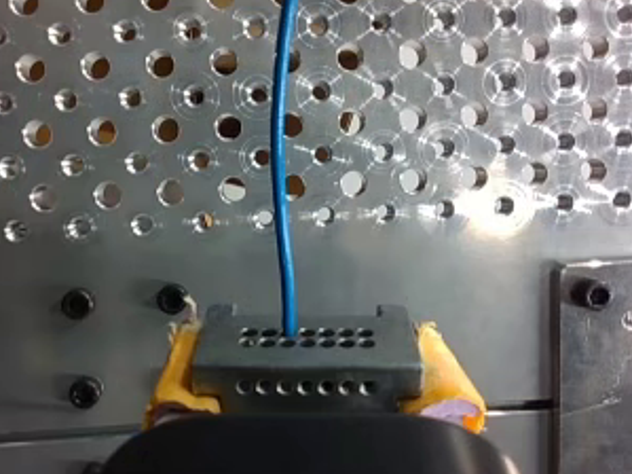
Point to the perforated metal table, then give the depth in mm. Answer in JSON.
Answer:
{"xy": [5, 117], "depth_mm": 200}

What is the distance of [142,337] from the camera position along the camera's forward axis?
0.210m

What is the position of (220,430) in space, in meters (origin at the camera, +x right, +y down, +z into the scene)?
(-0.012, 0.024, 0.077)

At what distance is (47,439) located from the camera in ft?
0.694

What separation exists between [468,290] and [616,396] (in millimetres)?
63

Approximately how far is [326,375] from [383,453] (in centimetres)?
3.3

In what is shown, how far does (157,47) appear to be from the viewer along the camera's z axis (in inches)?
7.92

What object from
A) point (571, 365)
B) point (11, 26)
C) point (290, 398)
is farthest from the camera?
point (571, 365)

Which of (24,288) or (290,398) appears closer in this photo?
(290,398)

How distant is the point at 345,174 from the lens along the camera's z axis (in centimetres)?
21.0

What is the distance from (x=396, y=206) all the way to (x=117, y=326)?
0.101 m

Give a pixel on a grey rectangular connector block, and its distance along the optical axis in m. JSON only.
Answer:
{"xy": [307, 356], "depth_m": 0.111}

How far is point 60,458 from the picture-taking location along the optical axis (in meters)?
0.212

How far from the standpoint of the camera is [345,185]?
21.3 centimetres

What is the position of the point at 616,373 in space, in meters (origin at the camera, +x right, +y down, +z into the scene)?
(0.103, 0.047, 0.221)

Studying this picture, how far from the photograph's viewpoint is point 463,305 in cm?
21.9

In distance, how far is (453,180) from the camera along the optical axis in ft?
0.702

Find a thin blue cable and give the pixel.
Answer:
(280, 149)

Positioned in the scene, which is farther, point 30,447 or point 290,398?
point 30,447

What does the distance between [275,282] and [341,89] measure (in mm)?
66
